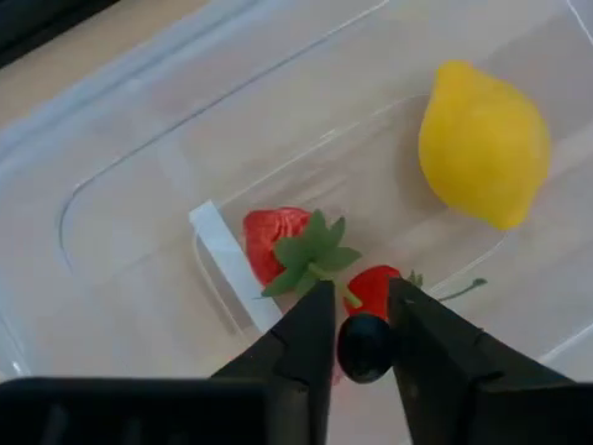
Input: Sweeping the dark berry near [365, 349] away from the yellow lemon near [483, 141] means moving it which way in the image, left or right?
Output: Left
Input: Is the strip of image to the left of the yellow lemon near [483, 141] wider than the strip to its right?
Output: Yes
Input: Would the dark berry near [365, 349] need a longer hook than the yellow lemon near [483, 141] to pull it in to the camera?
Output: No
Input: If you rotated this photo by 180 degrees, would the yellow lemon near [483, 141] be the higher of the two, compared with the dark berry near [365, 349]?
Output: No
